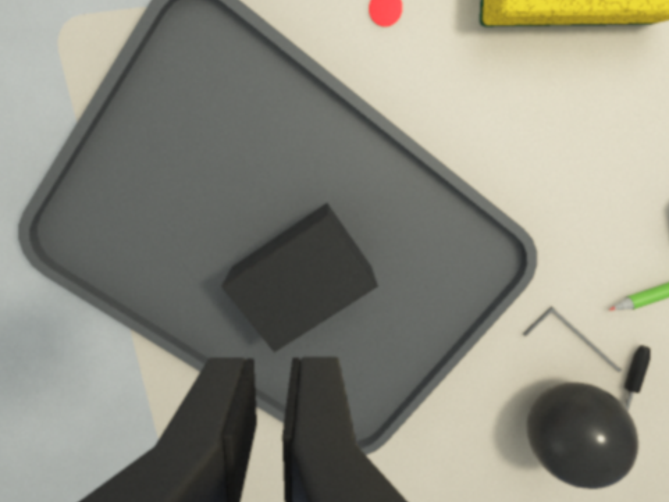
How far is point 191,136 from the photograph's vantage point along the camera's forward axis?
0.293 meters

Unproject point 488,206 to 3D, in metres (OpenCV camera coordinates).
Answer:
(0.094, -0.027, 0.301)

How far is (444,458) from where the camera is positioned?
367 millimetres

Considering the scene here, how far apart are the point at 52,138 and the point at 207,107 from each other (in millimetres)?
96

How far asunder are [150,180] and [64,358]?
14.0 cm

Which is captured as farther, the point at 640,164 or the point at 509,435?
the point at 509,435

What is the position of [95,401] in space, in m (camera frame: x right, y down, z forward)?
(-0.167, 0.105, 0.345)

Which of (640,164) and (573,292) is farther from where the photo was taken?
(573,292)

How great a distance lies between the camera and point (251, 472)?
36.6 centimetres

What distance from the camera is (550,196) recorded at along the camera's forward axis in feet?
1.028

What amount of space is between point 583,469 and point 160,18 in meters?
0.358

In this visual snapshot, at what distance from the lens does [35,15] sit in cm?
27.5

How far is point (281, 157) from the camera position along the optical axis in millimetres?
298

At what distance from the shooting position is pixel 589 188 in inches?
12.30

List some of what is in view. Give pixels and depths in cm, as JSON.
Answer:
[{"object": "ball", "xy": [582, 435], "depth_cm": 29.7}, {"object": "tray", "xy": [238, 174], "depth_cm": 30.0}, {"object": "pen", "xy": [655, 294], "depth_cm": 32.5}, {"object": "block", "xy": [299, 278], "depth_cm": 28.1}, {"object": "plug", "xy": [637, 373], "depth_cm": 34.1}, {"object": "hex key", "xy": [575, 331], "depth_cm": 33.7}]

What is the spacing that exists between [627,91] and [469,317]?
16.9cm

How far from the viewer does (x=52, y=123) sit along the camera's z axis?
0.956ft
